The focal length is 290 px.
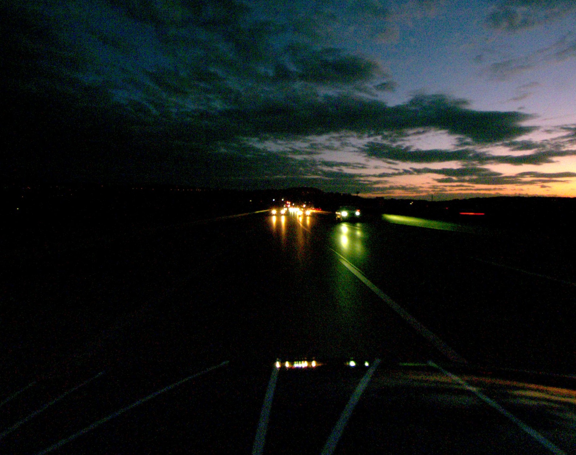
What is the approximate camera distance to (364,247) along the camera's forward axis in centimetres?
1188

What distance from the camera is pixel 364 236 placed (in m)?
15.7

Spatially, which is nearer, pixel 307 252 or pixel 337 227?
pixel 307 252

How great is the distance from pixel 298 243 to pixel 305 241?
925 mm

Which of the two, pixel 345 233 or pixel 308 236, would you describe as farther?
pixel 345 233

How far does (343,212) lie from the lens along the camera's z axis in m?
33.5

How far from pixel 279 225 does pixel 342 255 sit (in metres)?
17.0

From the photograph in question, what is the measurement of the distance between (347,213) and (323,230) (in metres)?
13.6

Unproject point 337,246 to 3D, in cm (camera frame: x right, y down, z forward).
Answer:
(208, 77, 1230)

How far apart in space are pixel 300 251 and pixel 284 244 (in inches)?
84.2

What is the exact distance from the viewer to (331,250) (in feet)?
36.9

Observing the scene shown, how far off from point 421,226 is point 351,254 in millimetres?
12804

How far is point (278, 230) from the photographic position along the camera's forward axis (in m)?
21.3

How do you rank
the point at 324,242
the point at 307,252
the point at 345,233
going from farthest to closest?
the point at 345,233 > the point at 324,242 > the point at 307,252

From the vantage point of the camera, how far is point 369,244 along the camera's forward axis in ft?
40.9

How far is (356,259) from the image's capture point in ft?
30.4

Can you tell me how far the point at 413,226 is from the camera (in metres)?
22.0

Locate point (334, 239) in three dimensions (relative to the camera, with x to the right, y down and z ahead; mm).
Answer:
(2365, 573, 14953)

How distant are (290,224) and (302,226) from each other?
356cm

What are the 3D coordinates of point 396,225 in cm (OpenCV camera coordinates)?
(858, -19, 2333)

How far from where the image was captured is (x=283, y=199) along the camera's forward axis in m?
64.2

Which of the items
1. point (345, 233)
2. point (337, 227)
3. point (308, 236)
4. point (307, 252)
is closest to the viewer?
point (307, 252)
